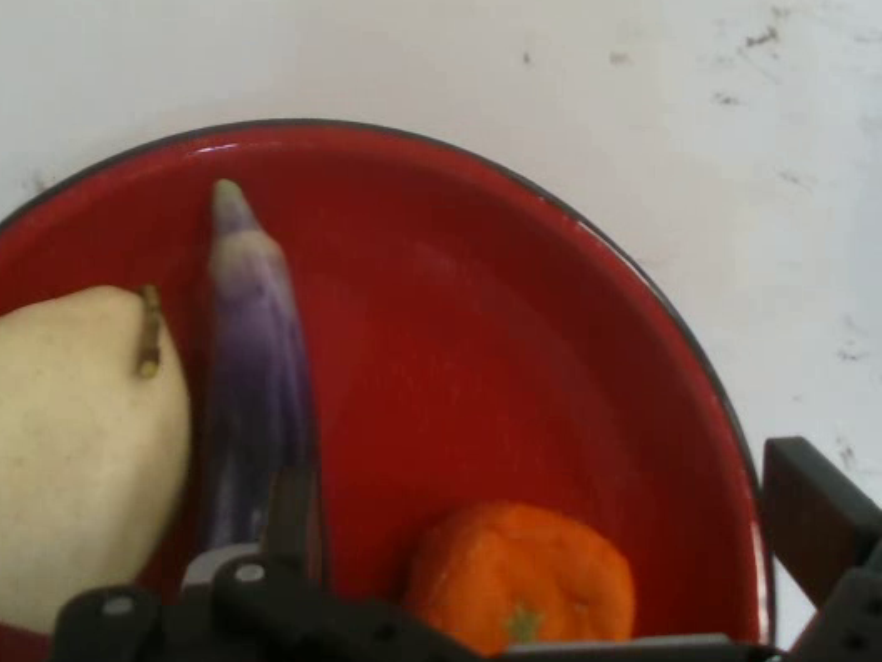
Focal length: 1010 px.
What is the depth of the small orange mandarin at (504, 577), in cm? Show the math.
Actual size ≈ 5.6 cm
Edge pixels: (407, 588), (629, 563)
Size in the image = √((629 − 407)² + (588 − 563)²) = 223 px
Depth = focal length × actual size / size in the image = 1010 × 5.6 / 223 = 25.4 cm
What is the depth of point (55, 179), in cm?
32.2
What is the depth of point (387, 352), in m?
0.302
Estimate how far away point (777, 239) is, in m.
0.313
